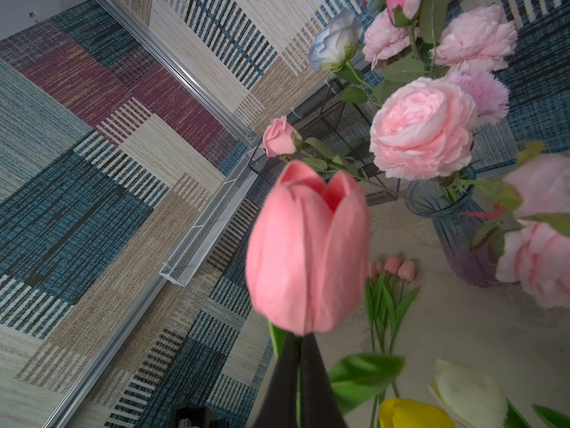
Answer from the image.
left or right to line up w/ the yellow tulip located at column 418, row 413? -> right
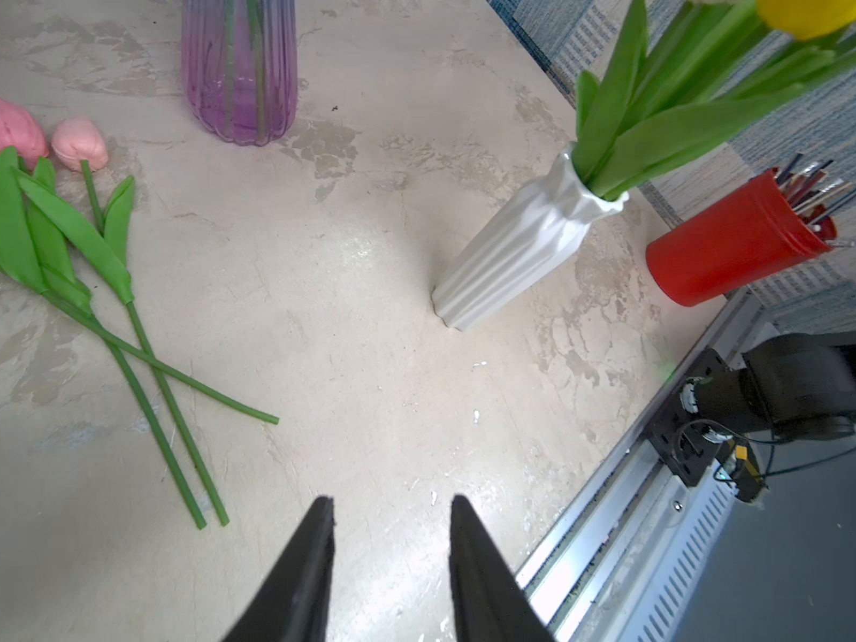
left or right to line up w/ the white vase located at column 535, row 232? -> right
